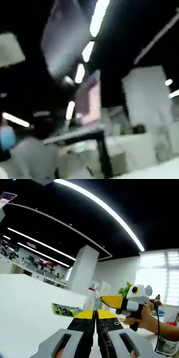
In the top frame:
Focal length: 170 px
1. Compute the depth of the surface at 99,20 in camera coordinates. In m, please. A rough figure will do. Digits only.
2.54
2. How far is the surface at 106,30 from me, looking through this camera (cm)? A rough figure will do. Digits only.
340
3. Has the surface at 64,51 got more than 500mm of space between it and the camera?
yes
